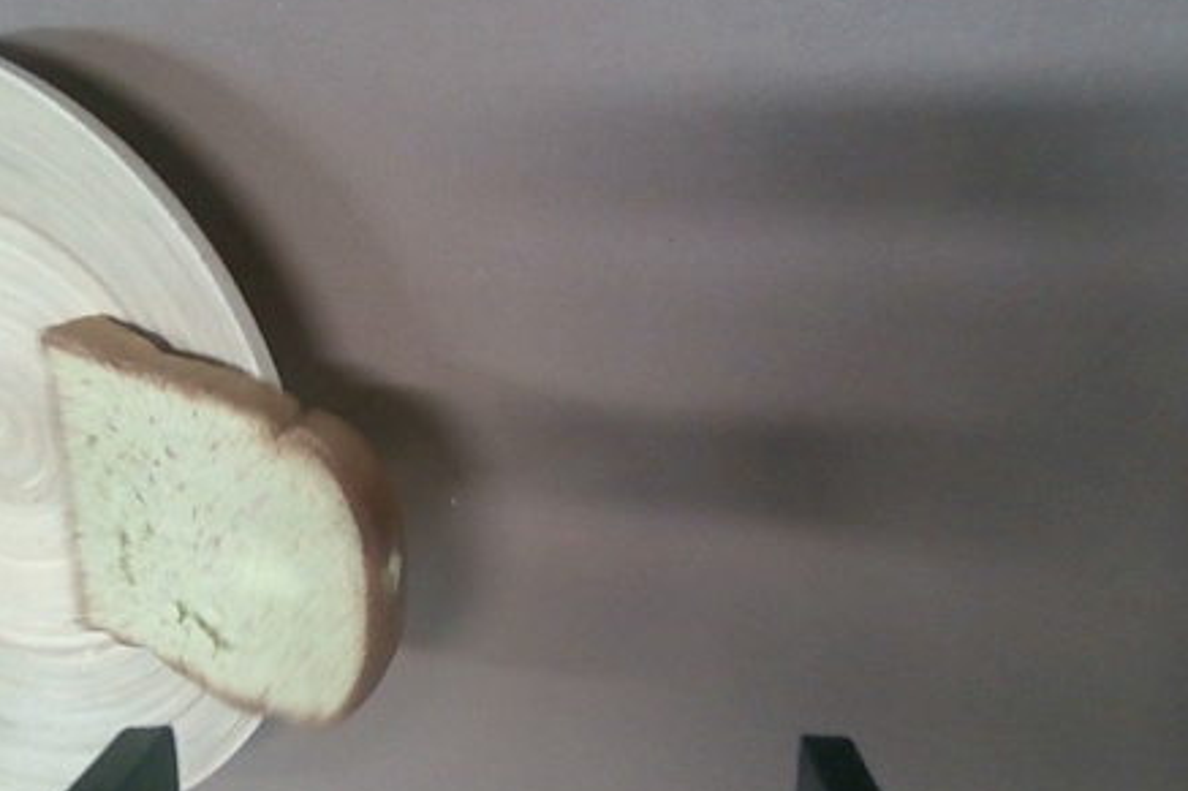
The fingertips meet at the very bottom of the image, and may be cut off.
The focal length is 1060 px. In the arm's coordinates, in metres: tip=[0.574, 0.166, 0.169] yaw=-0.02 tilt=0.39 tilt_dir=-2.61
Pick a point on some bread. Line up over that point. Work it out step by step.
Bread: pixel (221, 520)
Spot straight below the gripper: (710, 407)
Gap right in the image ≈ -0.141 m
Gap up in the image ≈ -0.034 m
Image right, in the arm's axes = (cos(yaw), sin(yaw)) = (cos(-0.02), sin(-0.02)) = (1.000, -0.020)
Image up, in the arm's axes = (-sin(yaw), cos(yaw)) = (0.020, 1.000)
Move = gap right × image right + gap up × image up = -0.141 × (1.000, -0.020) + (-0.034) × (0.020, 1.000) = (-0.142, -0.031) m
Target = tip + move = (0.574, 0.166) + (-0.142, -0.031) = (0.432, 0.135) m
Distance to move = √((-0.142)² + (-0.031)²) = 0.145 m
Lined up already (within 0.02 m)? 0.145 ≥ 0.02, so no
